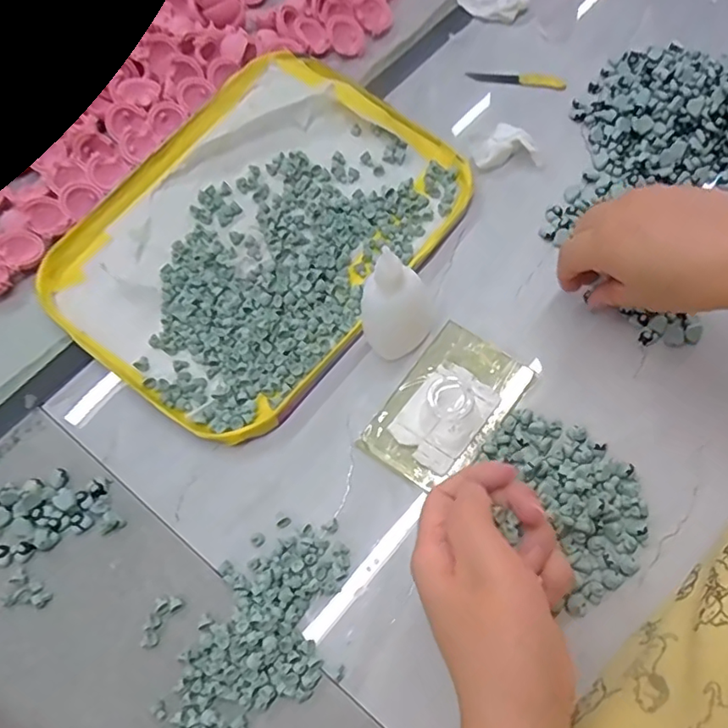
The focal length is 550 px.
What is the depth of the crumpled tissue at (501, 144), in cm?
41.6
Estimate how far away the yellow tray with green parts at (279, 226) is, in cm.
39.3
